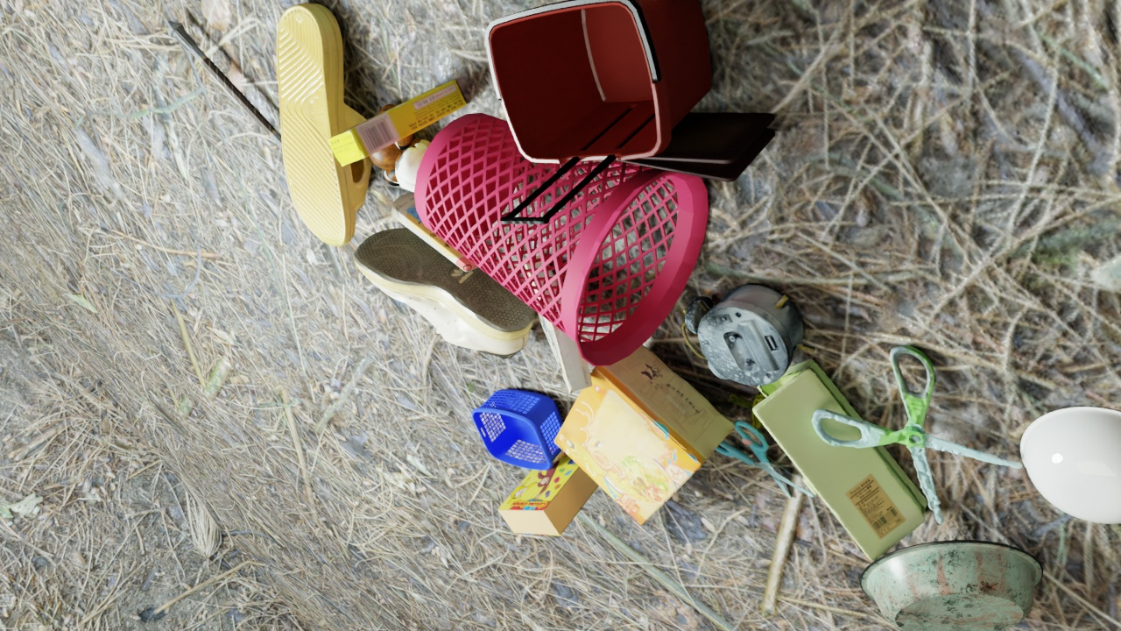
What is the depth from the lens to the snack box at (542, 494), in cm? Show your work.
Edges: (575, 462), (513, 532)
Actual size across the view ≈ 11.8 cm
Apparent size = √((575 − 513)² + (532 − 462)²) = 94 px
Focal length ≈ 800 px
Depth = focal length × actual size ÷ apparent size = 800 × 11.8 ÷ 94 = 100.4 cm
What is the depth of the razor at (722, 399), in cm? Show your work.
Edges: (680, 374), (764, 431)
Actual size across the view ≈ 10.5 cm
Apparent size = √((764 − 680)² + (431 − 374)²) = 102 px
Depth = focal length × actual size ÷ apparent size = 800 × 10.5 ÷ 102 = 82.4 cm
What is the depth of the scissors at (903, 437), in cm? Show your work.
Edges: (901, 345), (1008, 466)
Actual size across the view ≈ 14.1 cm
Apparent size = √((1008 − 901)² + (466 − 345)²) = 162 px
Depth = focal length × actual size ÷ apparent size = 800 × 14.1 ÷ 162 = 69.6 cm
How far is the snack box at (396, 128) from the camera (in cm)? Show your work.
Edges: (333, 155), (461, 92)
Actual size across the view ≈ 13.8 cm
Apparent size = √((461 − 333)² + (155 − 92)²) = 143 px
Depth = focal length × actual size ÷ apparent size = 800 × 13.8 ÷ 143 = 77.2 cm
